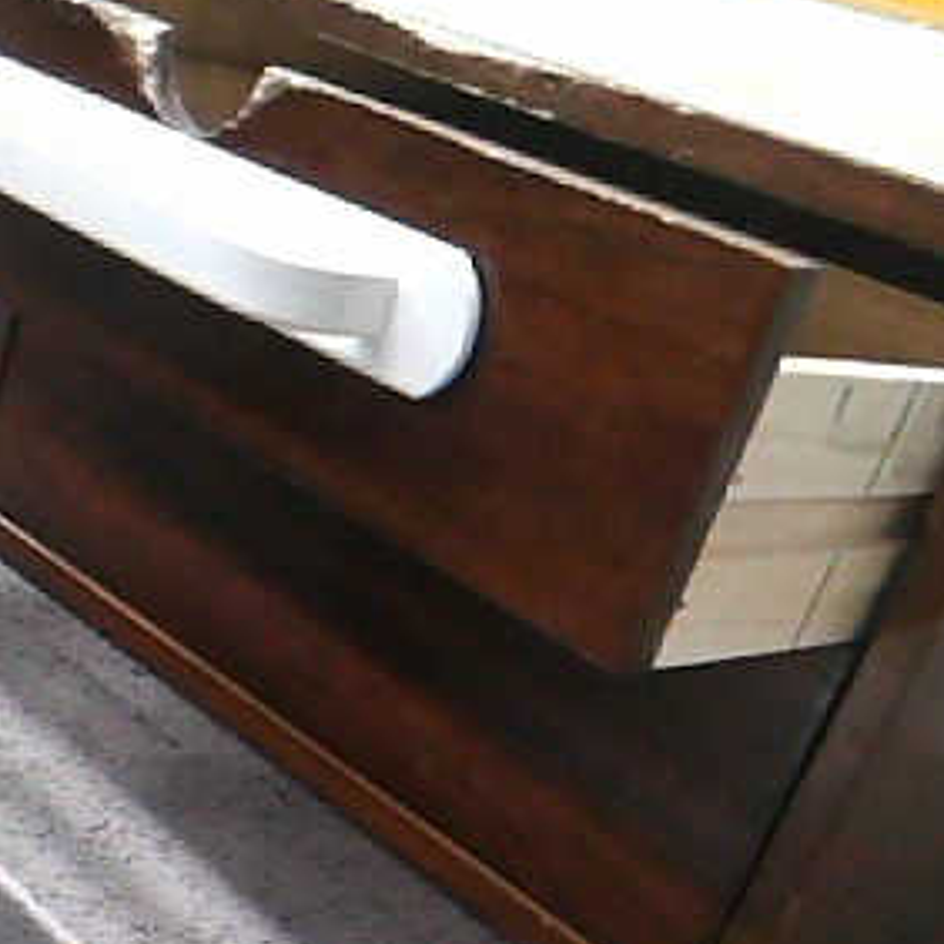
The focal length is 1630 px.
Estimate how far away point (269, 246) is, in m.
0.32
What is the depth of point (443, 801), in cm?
45.1
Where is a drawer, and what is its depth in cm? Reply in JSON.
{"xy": [687, 443], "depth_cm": 29.4}
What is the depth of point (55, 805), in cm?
43.9
